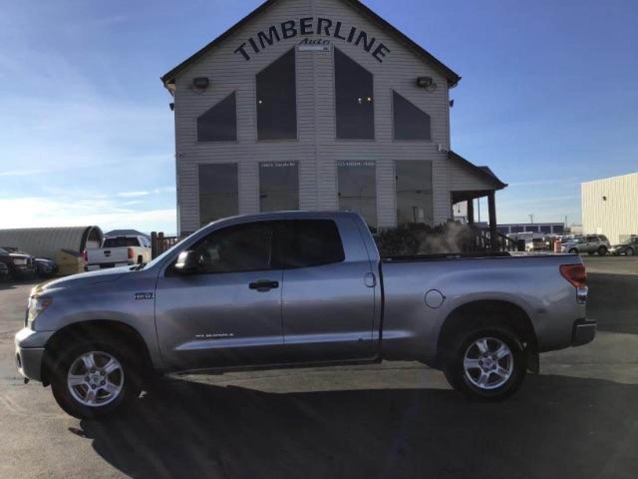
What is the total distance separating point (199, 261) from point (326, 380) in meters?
2.38

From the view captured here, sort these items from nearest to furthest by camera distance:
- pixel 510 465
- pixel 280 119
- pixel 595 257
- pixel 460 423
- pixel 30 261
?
pixel 510 465 → pixel 460 423 → pixel 280 119 → pixel 30 261 → pixel 595 257

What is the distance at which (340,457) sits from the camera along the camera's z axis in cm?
432

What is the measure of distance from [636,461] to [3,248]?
28492 mm

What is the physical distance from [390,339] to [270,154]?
40.1 ft

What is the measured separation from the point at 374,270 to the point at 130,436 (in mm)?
2602

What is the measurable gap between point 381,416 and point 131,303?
2.52 m

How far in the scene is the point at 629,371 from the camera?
680 centimetres

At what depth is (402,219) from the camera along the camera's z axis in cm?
1752

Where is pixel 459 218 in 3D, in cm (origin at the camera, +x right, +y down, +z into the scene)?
(568, -83, 2306)

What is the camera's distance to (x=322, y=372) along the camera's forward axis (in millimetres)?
7098

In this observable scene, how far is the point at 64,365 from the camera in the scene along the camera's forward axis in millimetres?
5152

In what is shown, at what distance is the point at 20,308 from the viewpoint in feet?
46.1

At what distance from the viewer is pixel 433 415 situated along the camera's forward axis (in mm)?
5277

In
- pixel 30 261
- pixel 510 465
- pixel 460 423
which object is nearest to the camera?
pixel 510 465

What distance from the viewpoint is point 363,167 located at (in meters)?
17.2

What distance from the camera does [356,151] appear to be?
56.2ft

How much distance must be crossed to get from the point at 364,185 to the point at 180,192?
5.46m

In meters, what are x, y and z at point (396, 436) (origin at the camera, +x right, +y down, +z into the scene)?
(0.65, 1.63, 4.75)

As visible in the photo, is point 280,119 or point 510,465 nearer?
point 510,465

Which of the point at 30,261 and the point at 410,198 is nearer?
the point at 410,198

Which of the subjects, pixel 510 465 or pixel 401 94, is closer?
pixel 510 465

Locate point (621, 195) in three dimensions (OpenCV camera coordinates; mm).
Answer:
(28732, -4147, 54250)
